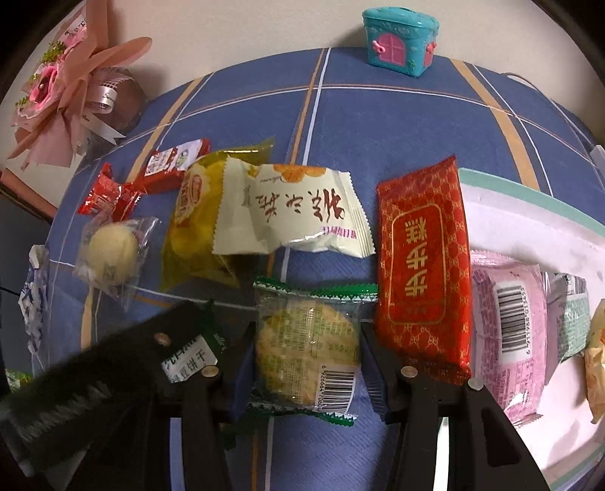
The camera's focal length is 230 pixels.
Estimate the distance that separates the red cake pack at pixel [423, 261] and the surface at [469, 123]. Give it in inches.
It's about 6.9 inches.

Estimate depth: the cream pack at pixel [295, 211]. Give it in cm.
Roughly 12.5 centimetres from the viewpoint.

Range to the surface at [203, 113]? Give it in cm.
Roughly 22.8 centimetres.

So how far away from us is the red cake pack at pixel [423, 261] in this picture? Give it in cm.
10.4 centimetres or so.

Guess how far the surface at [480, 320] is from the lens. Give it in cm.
About 9.0 centimetres.

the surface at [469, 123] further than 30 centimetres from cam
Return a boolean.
false

